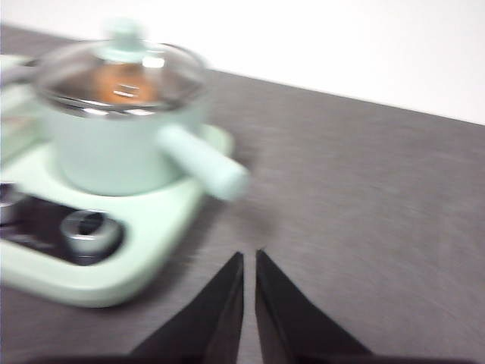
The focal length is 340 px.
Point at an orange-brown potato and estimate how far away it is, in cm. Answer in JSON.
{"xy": [124, 83], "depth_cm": 28.1}
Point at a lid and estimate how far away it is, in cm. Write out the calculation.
Position in the image: (121, 68)
Edges: (39, 68), (204, 68)
Apparent size = 204 - 39 = 165 px
Physical size ≈ 14.9 cm
Depth = focal length * physical size / apparent size = 340 * 14.9 / 165 = 30.7 cm
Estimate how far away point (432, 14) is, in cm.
57.8
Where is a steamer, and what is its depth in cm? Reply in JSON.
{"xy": [121, 145], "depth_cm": 28.4}
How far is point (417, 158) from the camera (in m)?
0.531
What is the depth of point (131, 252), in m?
0.267
